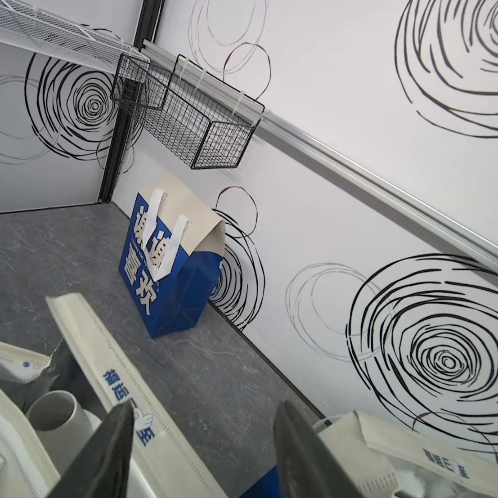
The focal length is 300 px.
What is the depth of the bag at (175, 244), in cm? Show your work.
Real span: about 27.7 cm
Endpoints: (154, 337), (188, 189)
Span in the image = sqrt((188 - 154)^2 + (337 - 189)^2) = 152 px
Distance from the camera = focal length * real span / span in the image = 300 * 27.7 / 152 = 54.7 cm
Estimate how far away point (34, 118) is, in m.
0.70
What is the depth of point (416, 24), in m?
0.47
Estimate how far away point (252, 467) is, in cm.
49.1
